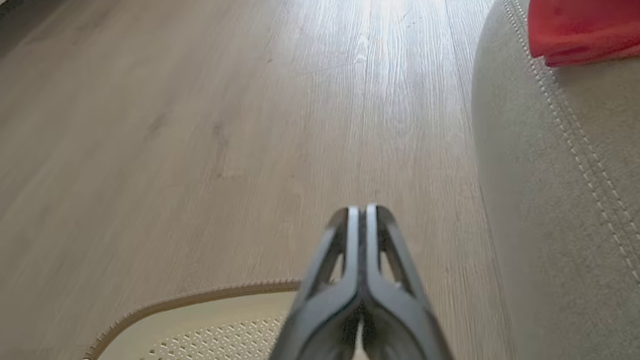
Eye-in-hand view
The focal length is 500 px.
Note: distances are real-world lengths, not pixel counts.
point x=86, y=311 to point x=6, y=248 straight line: 0.300 m
point x=419, y=183 to point x=429, y=109 dist: 0.180 m
point x=630, y=117 distance from point x=618, y=218: 0.059 m
distance from camera to point x=419, y=183: 0.746 m
point x=630, y=117 vs point x=6, y=248 farther: point x=6, y=248
point x=40, y=104 depth value: 1.407 m
